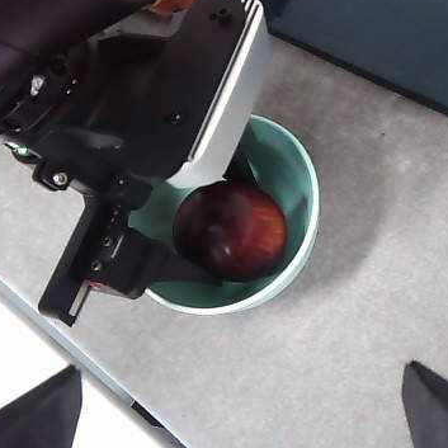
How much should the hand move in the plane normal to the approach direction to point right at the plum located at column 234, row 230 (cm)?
It's 0.5 cm left and 3.3 cm down.
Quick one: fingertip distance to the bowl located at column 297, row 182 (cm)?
It measures 22.3 cm.
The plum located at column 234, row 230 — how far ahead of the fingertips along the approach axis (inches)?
Still 7.4 in.
